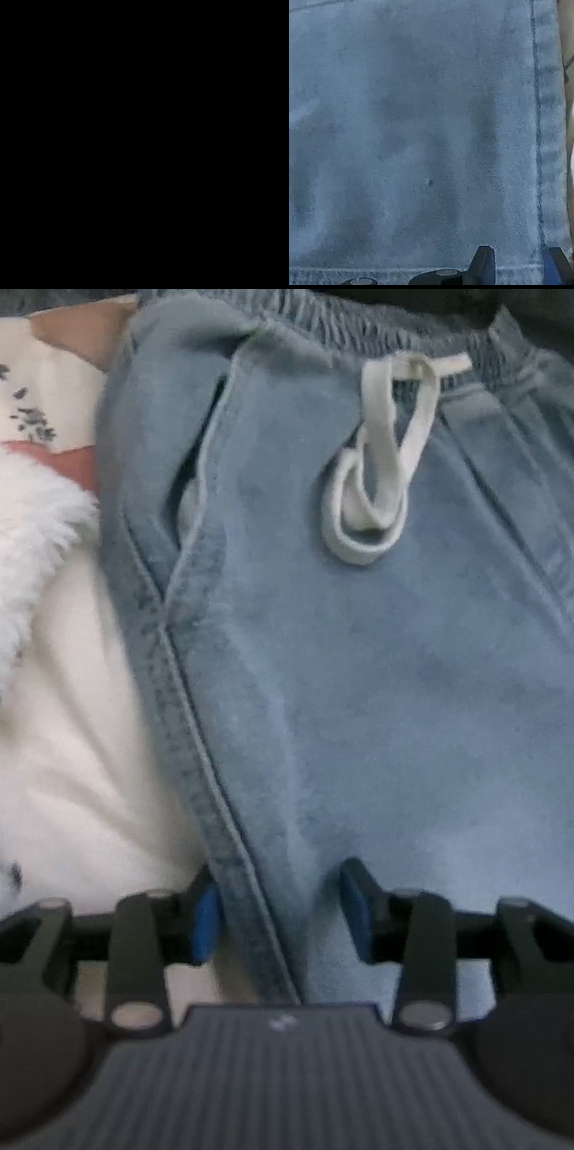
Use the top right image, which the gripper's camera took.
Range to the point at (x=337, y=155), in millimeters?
251 millimeters.

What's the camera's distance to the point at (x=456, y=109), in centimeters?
23.0 centimeters.

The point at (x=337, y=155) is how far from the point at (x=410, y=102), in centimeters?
5.9 centimeters.

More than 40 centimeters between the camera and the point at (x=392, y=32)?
No.

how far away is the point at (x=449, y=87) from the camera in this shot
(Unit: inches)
9.2 inches.

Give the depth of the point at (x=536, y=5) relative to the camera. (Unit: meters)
0.215 meters.

